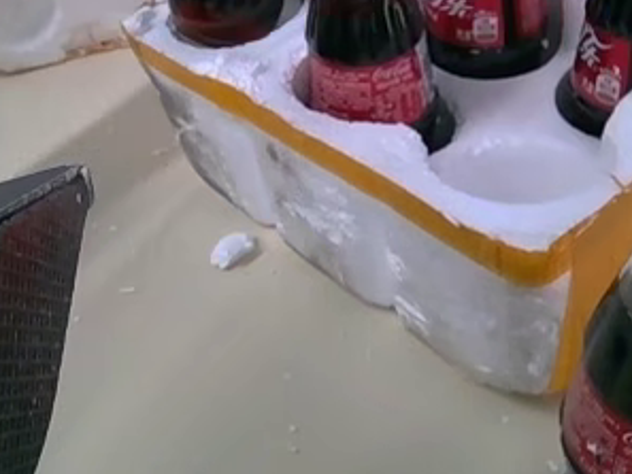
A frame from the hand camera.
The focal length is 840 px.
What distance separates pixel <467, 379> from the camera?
35.2cm
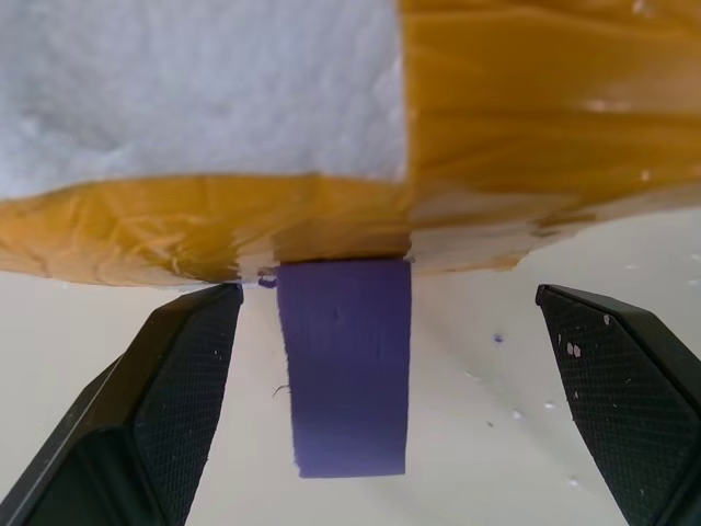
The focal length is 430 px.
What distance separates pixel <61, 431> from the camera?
5.3cm
